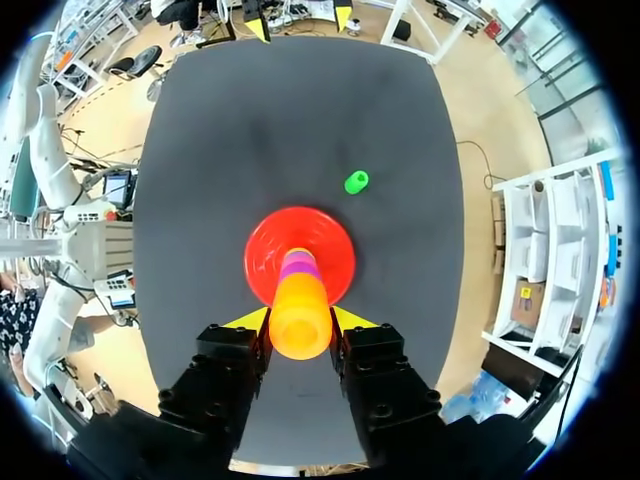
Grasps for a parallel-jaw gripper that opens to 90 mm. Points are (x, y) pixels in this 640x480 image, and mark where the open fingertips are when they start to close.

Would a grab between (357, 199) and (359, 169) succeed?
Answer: Yes

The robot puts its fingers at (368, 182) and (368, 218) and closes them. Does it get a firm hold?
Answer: No

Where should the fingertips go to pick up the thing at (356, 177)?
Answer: [[343, 174], [365, 194]]

